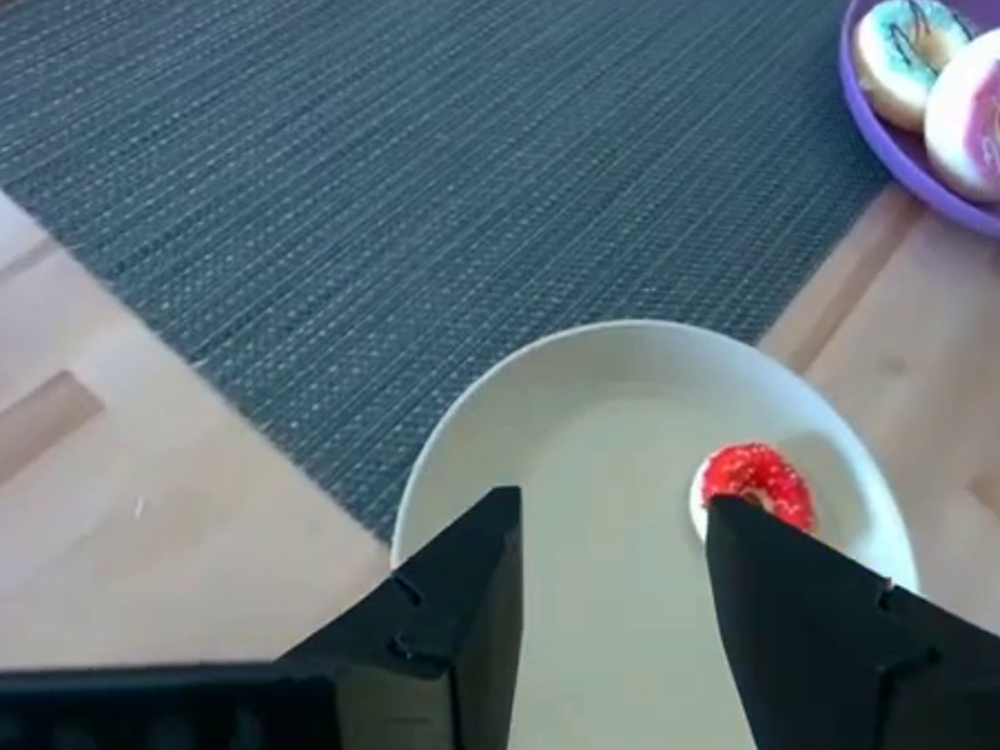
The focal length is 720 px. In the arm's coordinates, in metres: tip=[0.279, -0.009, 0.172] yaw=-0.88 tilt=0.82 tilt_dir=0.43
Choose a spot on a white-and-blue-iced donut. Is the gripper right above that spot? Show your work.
White-and-blue-iced donut: at (910, 36)
Where the gripper would land: (464, 646)
Offset right in the picture ≈ 0.216 m
Offset up in the picture ≈ 0.315 m
Picture right, in the arm's axes = (cos(yaw), sin(yaw)) = (cos(-0.88), sin(-0.88)) = (0.637, -0.771)
Picture up, in the arm's axes = (-sin(yaw), cos(yaw)) = (0.771, 0.637)
Move = offset right * picture right + offset up * picture up = 0.216 * (0.637, -0.771) + 0.315 * (0.771, 0.637) = (0.380, 0.034) m
Goal = tip + move = (0.279, -0.009) + (0.380, 0.034) = (0.659, 0.025) m
Distance to move = sqrt(0.380^2 + 0.034^2) = 0.382 m
Lined up (within 0.02 m)? 0.382 >= 0.02, so no
